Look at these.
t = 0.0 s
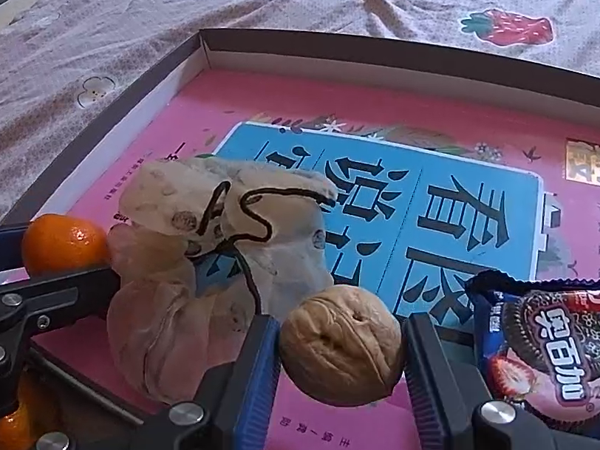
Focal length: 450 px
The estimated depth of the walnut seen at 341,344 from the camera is 107 mm.
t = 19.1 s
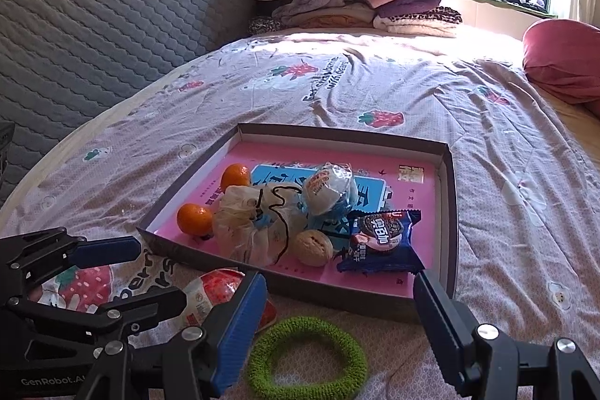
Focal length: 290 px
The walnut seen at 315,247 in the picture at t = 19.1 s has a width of 31 mm.
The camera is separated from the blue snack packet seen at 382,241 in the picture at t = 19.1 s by 225 mm.
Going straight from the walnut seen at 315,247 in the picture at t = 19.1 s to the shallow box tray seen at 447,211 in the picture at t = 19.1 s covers 139 mm.
